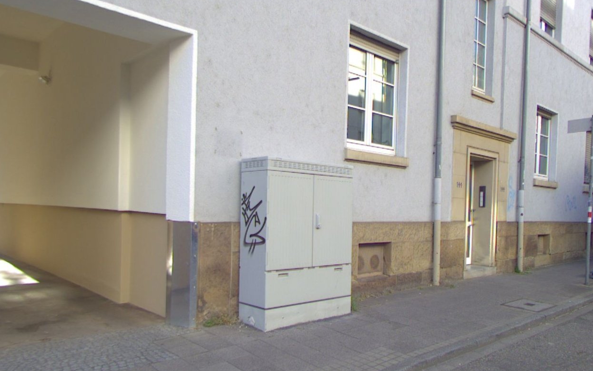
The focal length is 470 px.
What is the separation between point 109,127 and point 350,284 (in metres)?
3.95

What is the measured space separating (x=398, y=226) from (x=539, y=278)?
3721 millimetres

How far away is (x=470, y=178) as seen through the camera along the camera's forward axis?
10.5 m

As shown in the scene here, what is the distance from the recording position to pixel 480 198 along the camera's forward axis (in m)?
10.1

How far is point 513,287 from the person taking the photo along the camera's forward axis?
812 cm

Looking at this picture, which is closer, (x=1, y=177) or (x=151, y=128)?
(x=151, y=128)

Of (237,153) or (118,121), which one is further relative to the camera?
(118,121)

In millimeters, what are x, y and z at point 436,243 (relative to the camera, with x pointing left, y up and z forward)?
(-2458, -983, 8172)

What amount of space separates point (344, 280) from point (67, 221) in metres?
4.98

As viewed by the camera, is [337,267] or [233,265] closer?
[233,265]

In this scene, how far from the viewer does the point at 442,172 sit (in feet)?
27.5

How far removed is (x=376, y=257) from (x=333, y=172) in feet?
7.30

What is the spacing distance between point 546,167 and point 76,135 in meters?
11.2

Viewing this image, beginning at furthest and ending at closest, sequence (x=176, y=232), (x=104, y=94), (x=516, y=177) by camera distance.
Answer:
1. (x=516, y=177)
2. (x=104, y=94)
3. (x=176, y=232)

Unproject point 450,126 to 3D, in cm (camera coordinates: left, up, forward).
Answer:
(-282, 103, 865)

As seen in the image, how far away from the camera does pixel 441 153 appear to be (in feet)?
26.9

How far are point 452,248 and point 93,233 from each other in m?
6.12

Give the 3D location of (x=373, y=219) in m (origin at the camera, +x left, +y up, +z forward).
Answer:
(-1.17, -0.50, 7.11)

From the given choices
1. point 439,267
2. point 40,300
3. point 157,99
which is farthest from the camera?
point 439,267

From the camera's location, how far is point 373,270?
736cm

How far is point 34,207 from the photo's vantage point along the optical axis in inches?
378

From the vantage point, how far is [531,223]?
11037 mm

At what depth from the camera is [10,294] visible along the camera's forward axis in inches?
258
